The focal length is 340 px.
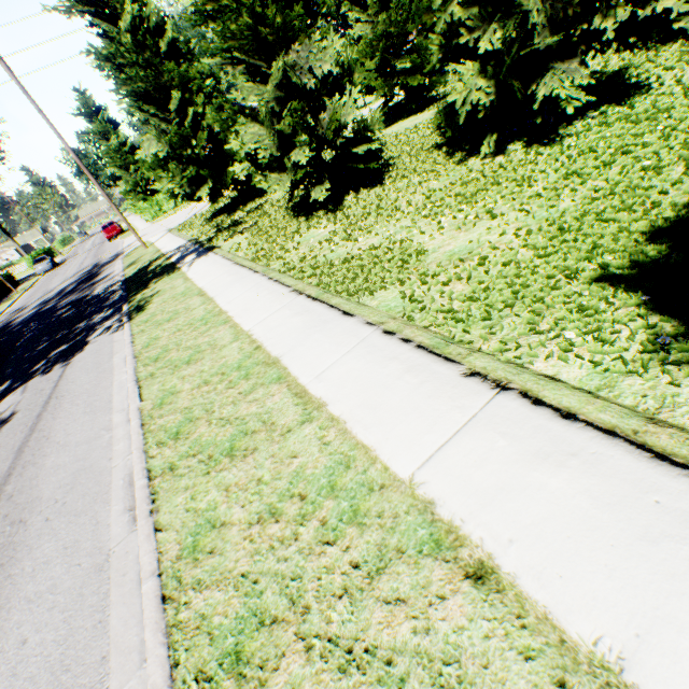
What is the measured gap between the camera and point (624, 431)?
7.39 ft

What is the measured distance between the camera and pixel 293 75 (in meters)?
7.44

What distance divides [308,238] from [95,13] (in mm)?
13355

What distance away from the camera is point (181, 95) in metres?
14.7

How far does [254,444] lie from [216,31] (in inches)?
340

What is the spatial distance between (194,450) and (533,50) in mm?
8569

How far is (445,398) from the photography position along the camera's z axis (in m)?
3.05

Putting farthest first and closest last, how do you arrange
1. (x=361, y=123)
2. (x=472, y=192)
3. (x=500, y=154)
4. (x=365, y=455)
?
(x=361, y=123)
(x=500, y=154)
(x=472, y=192)
(x=365, y=455)

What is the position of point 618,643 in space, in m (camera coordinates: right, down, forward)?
(1.26, 1.37, 1.58)

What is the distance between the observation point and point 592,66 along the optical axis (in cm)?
1103

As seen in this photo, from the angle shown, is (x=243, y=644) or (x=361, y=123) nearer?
(x=243, y=644)

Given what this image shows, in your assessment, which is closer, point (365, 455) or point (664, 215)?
point (365, 455)

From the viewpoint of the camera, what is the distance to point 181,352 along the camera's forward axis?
242 inches

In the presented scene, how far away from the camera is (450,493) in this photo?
2398 millimetres

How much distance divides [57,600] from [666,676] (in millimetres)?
4455

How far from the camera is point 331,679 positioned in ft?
6.16

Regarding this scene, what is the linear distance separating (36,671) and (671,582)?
4.38m

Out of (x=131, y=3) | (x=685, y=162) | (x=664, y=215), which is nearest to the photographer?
(x=664, y=215)

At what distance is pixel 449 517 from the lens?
2.28m

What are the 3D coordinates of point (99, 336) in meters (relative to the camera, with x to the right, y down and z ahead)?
(-6.81, -0.22, 9.58)

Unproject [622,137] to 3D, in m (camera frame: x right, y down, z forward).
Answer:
(4.71, -3.51, 5.83)

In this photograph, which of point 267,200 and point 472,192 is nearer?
point 472,192

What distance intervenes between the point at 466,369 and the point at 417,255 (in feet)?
9.29
